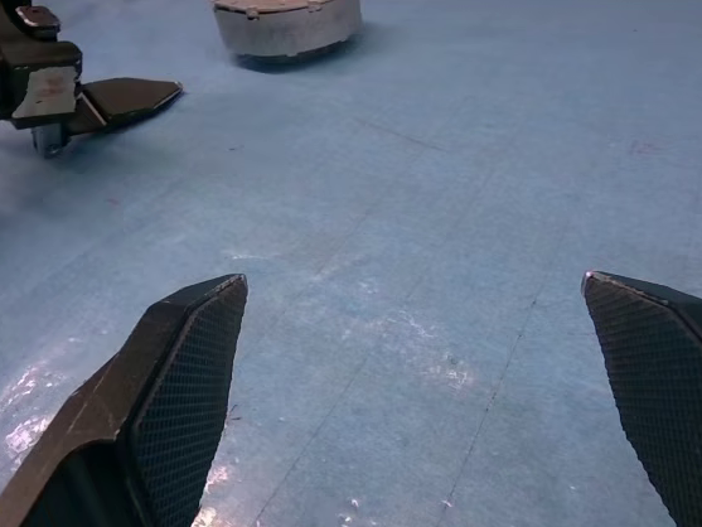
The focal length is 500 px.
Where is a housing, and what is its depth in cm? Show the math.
Position in the image: (286, 14)
Opposite edges: (216, 19), (359, 5)
Size in pixels = sqrt((359 - 216)^2 + (19 - 5)^2) = 144 px
Actual size ≈ 9.1 cm
Distance from the camera = focal length * actual size / size in pixels = 500 * 9.1 / 144 = 31.6 cm
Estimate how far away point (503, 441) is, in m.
0.139
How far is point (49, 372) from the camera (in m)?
0.163
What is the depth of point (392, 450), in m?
0.139
